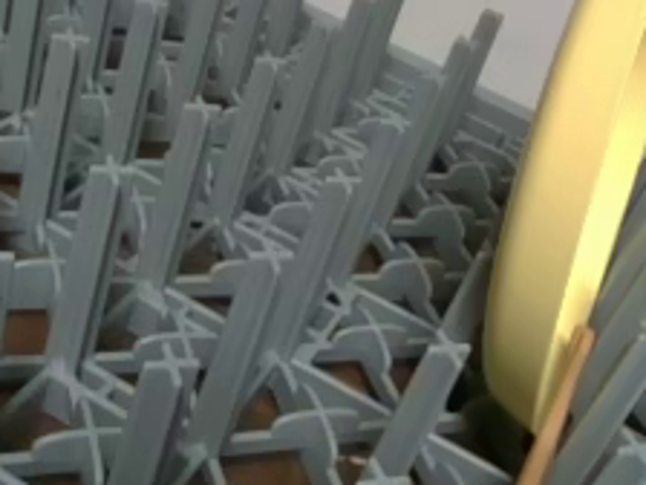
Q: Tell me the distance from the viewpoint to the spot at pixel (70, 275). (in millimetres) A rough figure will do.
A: 287
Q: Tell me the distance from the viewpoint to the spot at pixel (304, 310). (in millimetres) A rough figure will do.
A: 329
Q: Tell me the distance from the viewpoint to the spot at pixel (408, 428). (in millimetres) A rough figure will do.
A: 261
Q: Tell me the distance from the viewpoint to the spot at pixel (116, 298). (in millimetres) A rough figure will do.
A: 337
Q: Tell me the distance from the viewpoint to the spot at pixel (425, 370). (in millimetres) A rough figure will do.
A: 251
